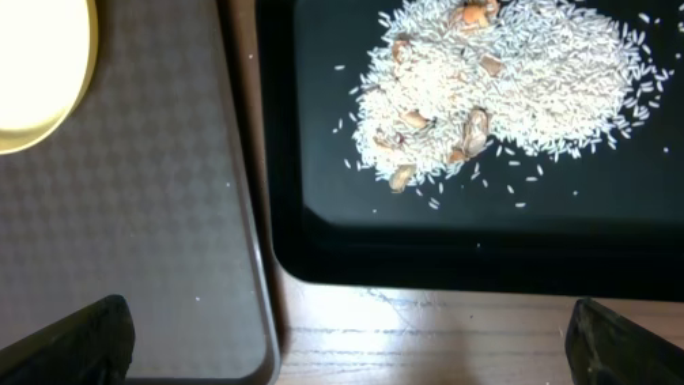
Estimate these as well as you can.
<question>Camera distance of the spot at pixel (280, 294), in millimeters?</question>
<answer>Around 325mm.</answer>
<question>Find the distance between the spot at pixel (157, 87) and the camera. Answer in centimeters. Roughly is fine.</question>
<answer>Close to 29cm.</answer>
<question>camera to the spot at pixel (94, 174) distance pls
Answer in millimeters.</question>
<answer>Close to 322mm.</answer>
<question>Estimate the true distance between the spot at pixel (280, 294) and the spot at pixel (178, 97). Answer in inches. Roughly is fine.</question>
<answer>About 6in, straight-line.</answer>
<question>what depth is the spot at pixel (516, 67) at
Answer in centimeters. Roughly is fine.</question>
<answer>I'd say 25cm.</answer>
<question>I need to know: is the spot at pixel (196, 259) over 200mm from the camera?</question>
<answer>Yes.</answer>
